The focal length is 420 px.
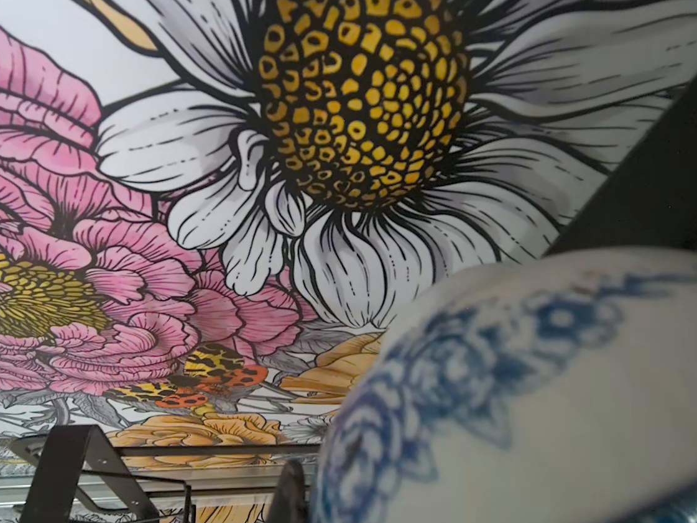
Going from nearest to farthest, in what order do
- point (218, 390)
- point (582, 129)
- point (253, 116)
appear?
point (253, 116) < point (582, 129) < point (218, 390)

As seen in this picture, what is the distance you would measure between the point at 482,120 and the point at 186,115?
0.114m

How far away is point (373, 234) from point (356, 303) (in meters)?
0.069

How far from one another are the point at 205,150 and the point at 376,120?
0.225ft

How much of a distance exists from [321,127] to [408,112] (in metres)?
0.034

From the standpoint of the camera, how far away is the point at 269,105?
0.491ft

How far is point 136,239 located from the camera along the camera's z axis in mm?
201

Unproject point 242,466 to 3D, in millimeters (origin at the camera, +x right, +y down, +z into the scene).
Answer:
(-163, 288, 631)

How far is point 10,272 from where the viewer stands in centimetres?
21.3

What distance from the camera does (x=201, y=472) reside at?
2.048 feet

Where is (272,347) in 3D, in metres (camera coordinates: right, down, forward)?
(-0.059, 0.061, 0.317)

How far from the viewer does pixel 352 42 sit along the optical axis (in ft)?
0.442

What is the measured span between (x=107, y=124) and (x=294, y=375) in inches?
10.43

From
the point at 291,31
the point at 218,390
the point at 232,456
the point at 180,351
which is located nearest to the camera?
the point at 291,31

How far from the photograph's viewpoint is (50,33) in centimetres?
12.1

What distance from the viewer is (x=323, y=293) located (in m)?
0.260

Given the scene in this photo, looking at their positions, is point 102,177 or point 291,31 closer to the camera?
point 291,31

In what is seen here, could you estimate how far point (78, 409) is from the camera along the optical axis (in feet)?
1.280

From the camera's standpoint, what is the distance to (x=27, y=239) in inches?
7.63

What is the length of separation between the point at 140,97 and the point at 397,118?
9.5cm

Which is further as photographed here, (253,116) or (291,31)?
(253,116)

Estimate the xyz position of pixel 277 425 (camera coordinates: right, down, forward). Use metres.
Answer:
(-0.085, 0.178, 0.490)

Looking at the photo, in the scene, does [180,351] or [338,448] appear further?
[180,351]
